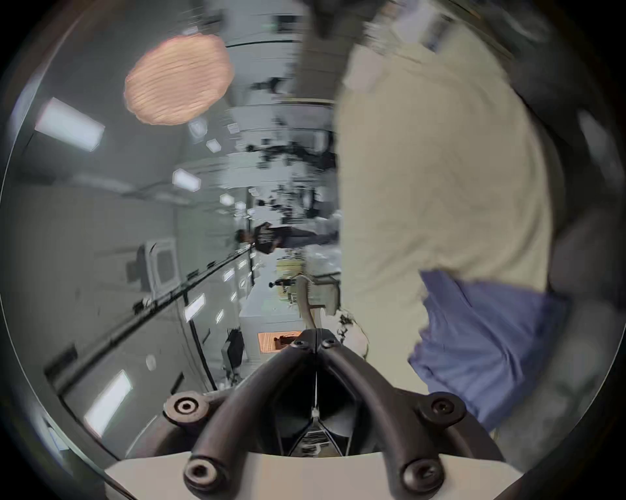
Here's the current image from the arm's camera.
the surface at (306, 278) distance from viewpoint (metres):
1.77
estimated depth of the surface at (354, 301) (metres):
1.05
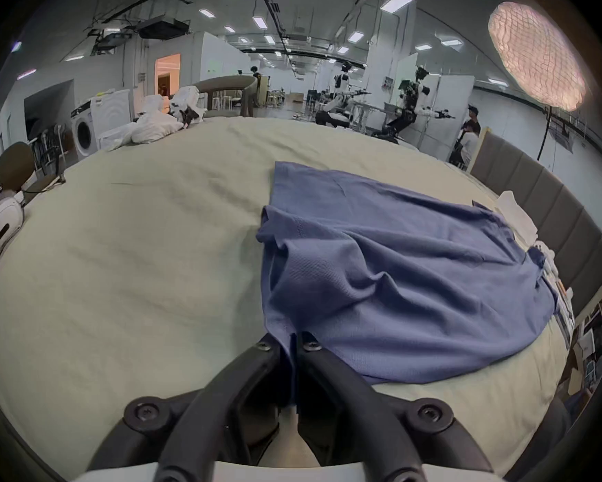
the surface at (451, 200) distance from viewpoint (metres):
0.39
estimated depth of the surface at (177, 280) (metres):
0.13
